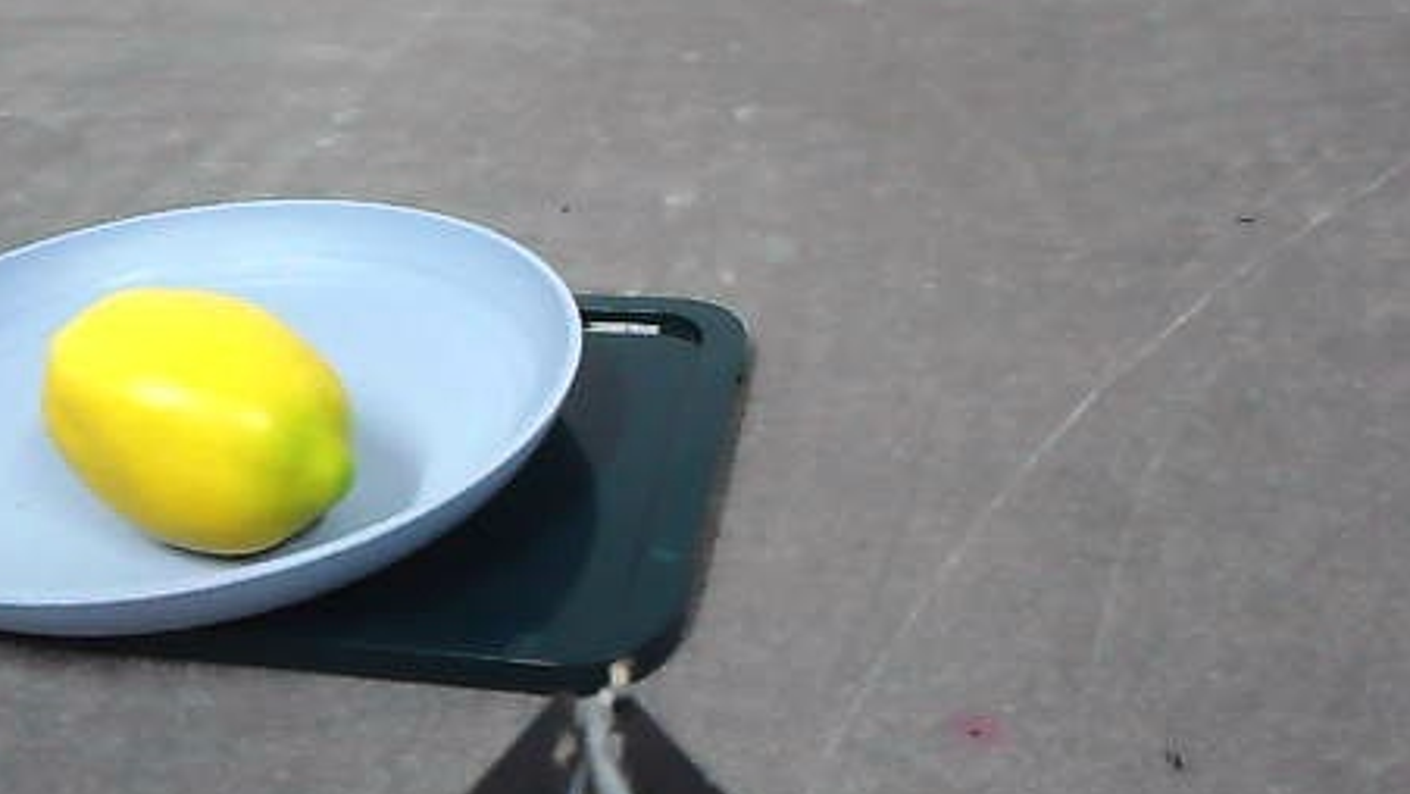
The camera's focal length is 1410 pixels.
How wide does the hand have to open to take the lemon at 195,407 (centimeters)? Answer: 7.2 centimeters
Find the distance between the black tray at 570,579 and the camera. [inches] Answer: 12.7 inches
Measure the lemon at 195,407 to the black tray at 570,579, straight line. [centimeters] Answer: 9.2 centimeters
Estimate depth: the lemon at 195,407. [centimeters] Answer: 30.7 centimeters
